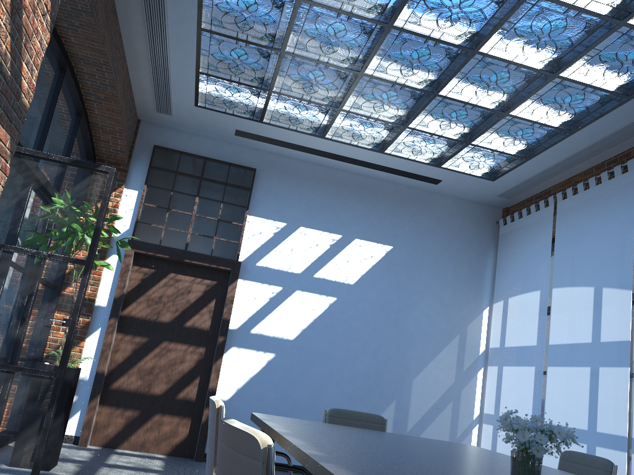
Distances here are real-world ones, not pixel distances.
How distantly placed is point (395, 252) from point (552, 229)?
2.05 metres

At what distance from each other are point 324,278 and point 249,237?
1.11 m

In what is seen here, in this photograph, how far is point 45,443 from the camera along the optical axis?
3.82m

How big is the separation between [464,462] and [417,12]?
332 centimetres

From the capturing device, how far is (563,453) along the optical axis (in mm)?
3760

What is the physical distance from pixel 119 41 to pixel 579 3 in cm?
396

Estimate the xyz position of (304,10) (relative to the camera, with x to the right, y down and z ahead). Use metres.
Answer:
(-0.10, -2.04, 4.49)

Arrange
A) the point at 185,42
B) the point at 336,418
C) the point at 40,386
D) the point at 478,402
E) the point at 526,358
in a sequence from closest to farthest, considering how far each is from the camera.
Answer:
the point at 40,386
the point at 336,418
the point at 185,42
the point at 526,358
the point at 478,402

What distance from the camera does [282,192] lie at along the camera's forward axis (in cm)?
733

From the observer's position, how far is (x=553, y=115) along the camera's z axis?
17.8ft

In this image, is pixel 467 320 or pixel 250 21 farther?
pixel 467 320

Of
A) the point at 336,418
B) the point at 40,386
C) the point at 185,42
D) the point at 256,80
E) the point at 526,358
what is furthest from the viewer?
the point at 526,358

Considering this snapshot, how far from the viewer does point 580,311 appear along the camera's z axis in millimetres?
5862

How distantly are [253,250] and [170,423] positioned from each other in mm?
2340

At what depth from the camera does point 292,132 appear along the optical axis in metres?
6.69

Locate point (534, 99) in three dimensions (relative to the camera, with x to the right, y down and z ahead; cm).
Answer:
(206, -152, 520)

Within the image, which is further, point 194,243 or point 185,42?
point 194,243

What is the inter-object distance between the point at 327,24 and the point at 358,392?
4.46 meters

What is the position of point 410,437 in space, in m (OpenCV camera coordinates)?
(0.70, 1.34, 4.11)

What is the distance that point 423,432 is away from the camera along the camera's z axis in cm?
717

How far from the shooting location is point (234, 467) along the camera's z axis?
1.70 meters

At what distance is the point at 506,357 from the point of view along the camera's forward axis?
7.06 metres

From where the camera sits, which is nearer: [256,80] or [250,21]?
[250,21]
